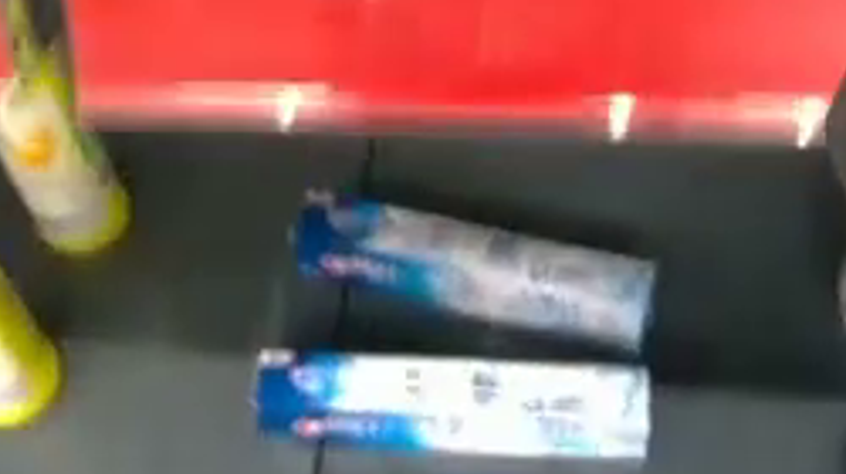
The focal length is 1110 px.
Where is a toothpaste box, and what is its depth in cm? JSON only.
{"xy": [441, 404], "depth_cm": 59.9}
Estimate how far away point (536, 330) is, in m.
0.641
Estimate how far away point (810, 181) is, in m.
0.669
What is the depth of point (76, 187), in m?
0.699
